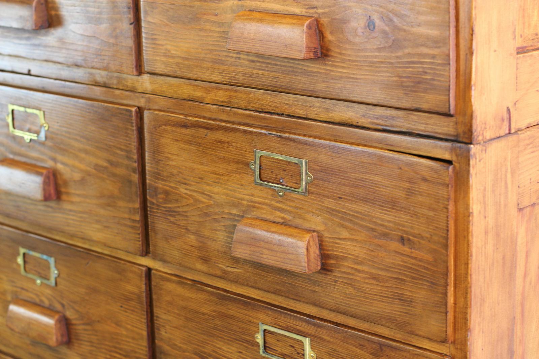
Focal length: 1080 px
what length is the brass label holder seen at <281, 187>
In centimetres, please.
7.0
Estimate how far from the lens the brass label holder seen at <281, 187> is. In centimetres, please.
120.3
